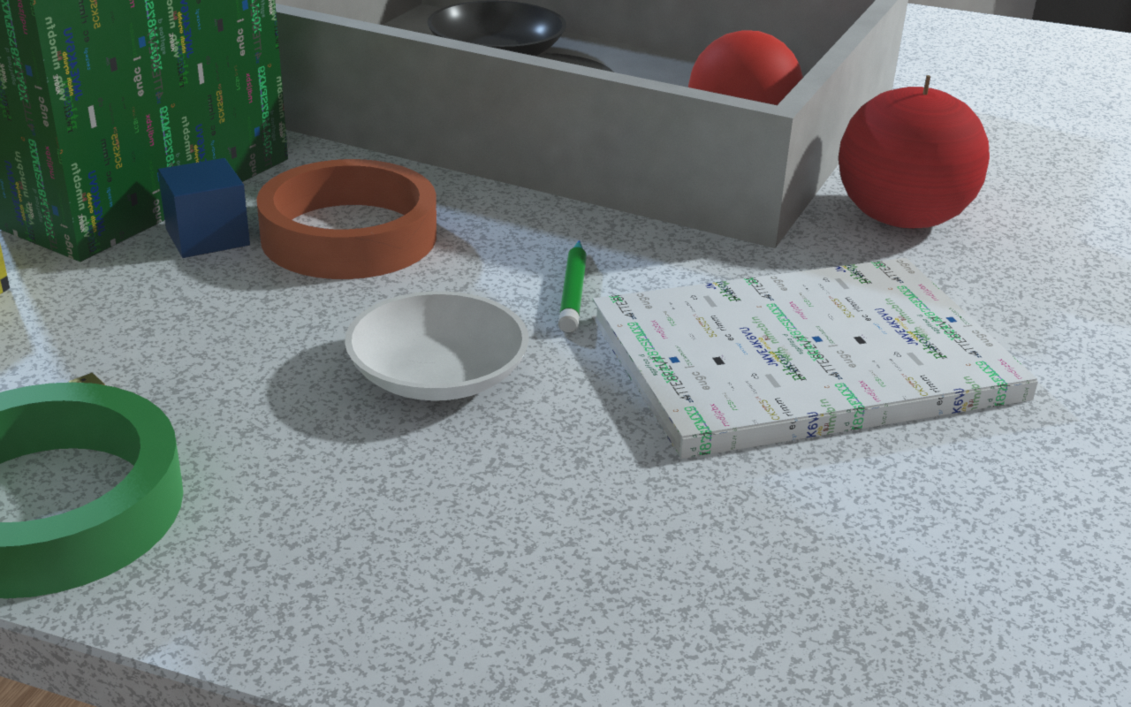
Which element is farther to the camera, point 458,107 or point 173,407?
point 458,107

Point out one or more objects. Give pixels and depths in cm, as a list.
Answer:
- book [805,355]: 61.0 cm

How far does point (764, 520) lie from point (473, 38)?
0.534 m

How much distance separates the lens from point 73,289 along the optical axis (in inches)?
25.90

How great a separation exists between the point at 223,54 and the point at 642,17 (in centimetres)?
34.9

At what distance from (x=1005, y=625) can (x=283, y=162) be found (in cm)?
49.7

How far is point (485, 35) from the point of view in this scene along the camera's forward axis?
0.957 metres

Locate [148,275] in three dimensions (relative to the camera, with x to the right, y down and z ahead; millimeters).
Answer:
(-210, -39, 672)

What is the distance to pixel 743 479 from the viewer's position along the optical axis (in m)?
0.548

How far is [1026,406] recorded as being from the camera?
23.67 inches

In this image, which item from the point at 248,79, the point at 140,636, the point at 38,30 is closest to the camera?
the point at 140,636

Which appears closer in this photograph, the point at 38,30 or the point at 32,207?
the point at 38,30

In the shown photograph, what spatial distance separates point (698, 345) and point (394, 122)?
0.275m

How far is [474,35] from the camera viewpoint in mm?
955

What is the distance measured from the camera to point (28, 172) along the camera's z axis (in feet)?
2.194

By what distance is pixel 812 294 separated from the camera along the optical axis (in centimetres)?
65.7

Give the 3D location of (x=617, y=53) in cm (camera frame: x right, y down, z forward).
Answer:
(3.7, -21.6, 95.9)

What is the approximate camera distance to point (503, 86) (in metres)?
0.747
